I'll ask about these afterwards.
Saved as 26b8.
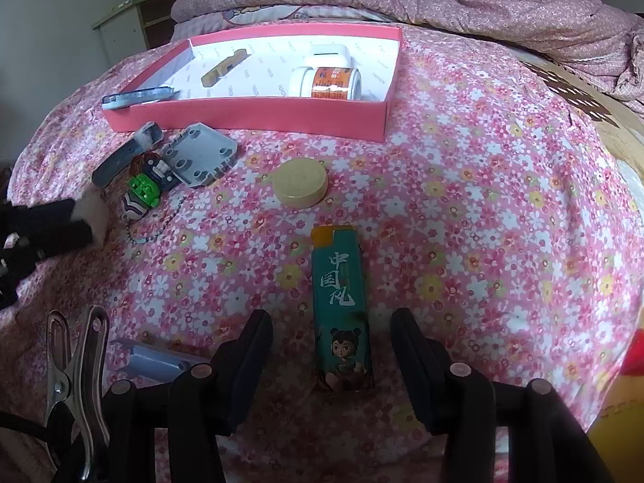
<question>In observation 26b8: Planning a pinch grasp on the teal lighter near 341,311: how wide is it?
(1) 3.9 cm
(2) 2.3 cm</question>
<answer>2</answer>
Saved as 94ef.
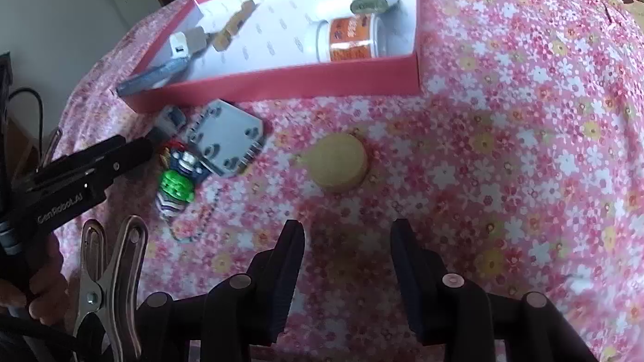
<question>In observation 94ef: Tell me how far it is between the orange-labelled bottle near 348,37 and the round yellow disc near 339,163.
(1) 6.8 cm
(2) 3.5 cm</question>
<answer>1</answer>
